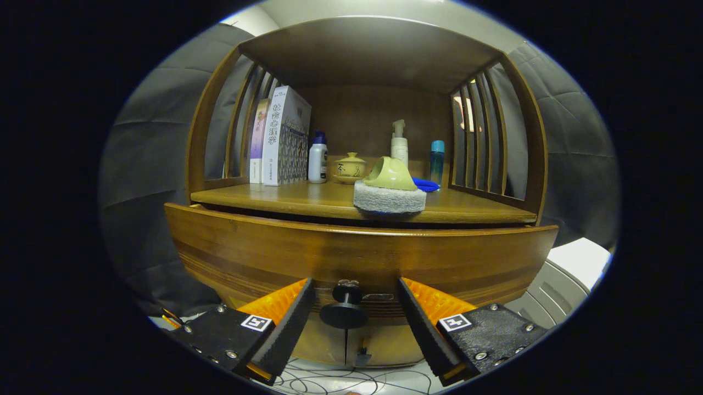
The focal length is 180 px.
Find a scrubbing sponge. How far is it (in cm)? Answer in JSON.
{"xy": [377, 199], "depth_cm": 16.4}
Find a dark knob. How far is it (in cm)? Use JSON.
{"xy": [342, 314], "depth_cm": 10.6}
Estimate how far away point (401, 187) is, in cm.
16.7
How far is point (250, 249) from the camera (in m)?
0.143
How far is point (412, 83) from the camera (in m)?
0.400
